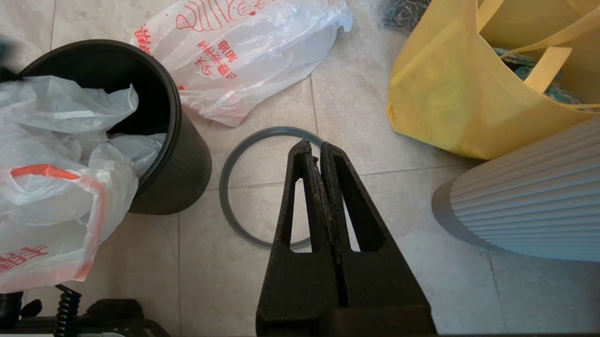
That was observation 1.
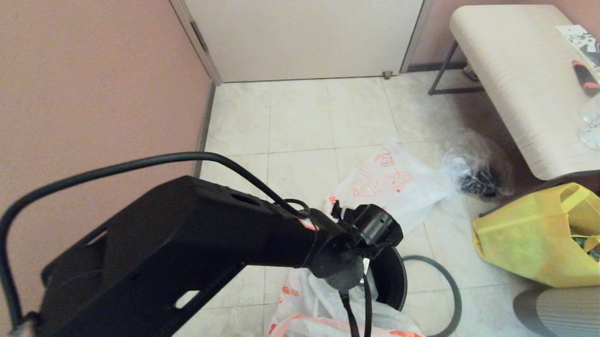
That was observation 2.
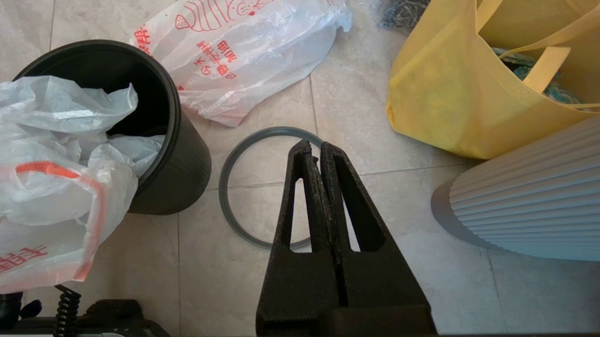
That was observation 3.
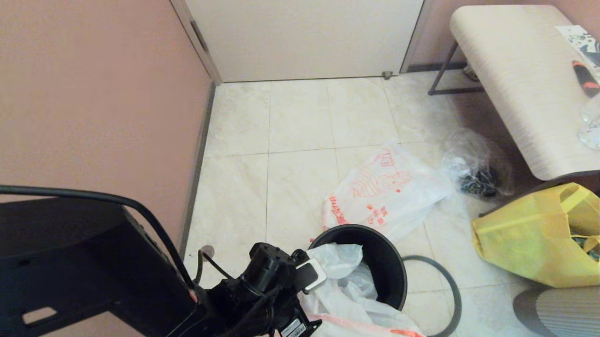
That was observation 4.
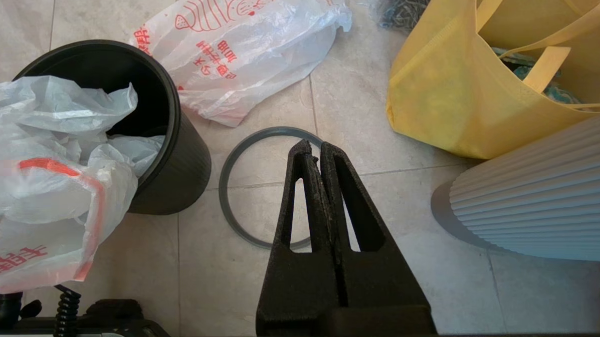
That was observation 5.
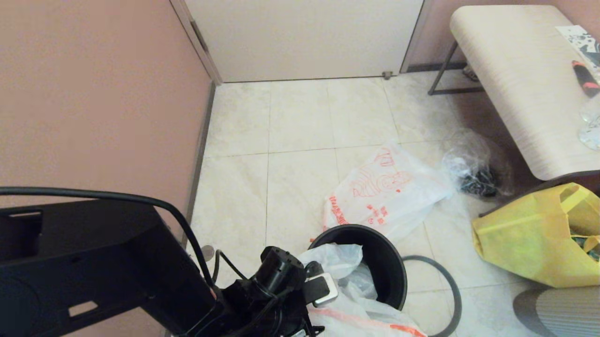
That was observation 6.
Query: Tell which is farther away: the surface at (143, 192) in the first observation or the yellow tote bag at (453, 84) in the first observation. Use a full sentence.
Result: Seen from the camera, of the surface at (143, 192) in the first observation and the yellow tote bag at (453, 84) in the first observation the further one is the yellow tote bag at (453, 84) in the first observation.
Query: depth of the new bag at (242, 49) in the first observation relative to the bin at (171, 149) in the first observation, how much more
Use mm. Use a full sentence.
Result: Depth-wise, the new bag at (242, 49) in the first observation exceeds the bin at (171, 149) in the first observation by 241 millimetres.
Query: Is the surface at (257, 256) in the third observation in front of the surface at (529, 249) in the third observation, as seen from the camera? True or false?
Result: false
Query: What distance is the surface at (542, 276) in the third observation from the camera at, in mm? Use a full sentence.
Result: Looking through the camera, the surface at (542, 276) in the third observation is about 624 millimetres away.
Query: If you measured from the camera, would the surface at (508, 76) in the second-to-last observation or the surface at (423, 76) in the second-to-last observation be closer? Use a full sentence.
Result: From the camera's viewpoint, the closer of the surface at (508, 76) in the second-to-last observation and the surface at (423, 76) in the second-to-last observation is the surface at (508, 76) in the second-to-last observation.
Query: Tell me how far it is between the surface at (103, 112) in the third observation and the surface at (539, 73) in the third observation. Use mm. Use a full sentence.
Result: Taking depth into account, the surface at (103, 112) in the third observation and the surface at (539, 73) in the third observation are 533 millimetres apart.
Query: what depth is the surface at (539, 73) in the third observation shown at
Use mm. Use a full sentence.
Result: The camera is separated from the surface at (539, 73) in the third observation shown by 375 millimetres.
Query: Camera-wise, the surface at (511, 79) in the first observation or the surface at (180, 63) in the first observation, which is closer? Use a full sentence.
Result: Of the surface at (511, 79) in the first observation and the surface at (180, 63) in the first observation, the shallower in depth is the surface at (511, 79) in the first observation.
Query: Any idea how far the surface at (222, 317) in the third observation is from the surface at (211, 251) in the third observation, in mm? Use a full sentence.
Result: The surface at (222, 317) in the third observation and the surface at (211, 251) in the third observation sit about 126 millimetres from each other.
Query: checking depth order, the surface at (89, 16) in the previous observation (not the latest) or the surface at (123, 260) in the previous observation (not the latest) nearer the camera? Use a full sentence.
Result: Out of the surface at (89, 16) in the previous observation (not the latest) and the surface at (123, 260) in the previous observation (not the latest), closest to the camera is the surface at (123, 260) in the previous observation (not the latest).
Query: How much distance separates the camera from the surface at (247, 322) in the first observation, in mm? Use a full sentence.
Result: In camera coordinates, the surface at (247, 322) in the first observation has a depth of 609 millimetres.
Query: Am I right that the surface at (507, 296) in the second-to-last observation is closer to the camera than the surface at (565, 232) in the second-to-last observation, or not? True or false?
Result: false
